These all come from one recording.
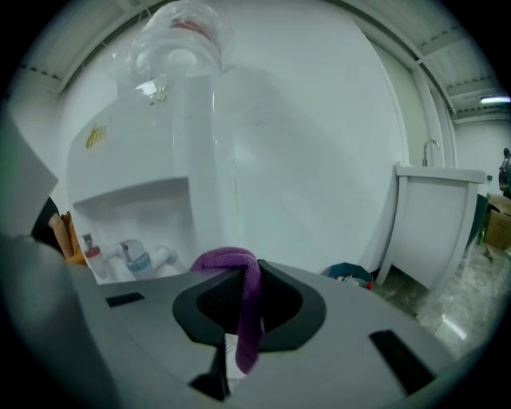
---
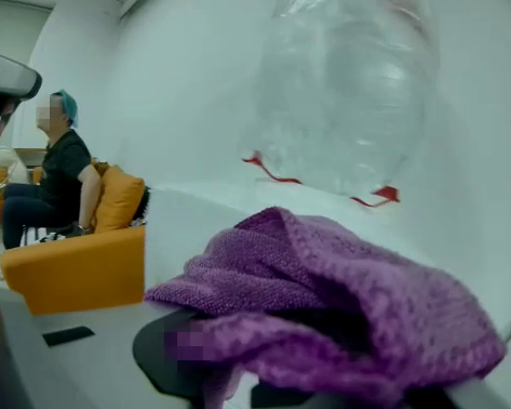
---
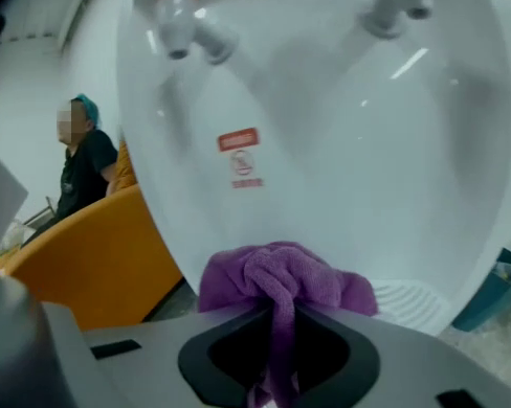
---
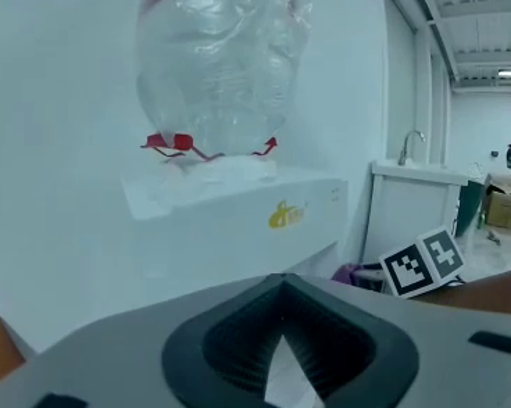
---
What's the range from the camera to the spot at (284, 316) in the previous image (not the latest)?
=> About 8 cm.
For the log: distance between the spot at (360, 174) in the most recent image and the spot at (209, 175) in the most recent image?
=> About 105 cm.
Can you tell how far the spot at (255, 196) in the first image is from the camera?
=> About 44 cm.
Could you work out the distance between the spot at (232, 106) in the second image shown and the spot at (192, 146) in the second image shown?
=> About 23 cm.
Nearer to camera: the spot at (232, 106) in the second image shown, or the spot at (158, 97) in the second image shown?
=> The spot at (232, 106) in the second image shown.
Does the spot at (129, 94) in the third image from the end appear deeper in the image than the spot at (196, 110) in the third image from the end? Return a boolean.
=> True
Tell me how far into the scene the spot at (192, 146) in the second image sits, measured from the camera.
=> About 62 cm.
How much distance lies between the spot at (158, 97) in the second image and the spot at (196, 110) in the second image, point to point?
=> About 38 cm.
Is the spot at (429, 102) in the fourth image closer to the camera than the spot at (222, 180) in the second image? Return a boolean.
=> False
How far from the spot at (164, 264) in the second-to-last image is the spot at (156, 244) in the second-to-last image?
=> About 8 cm.
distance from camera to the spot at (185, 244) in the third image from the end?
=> About 14 cm.
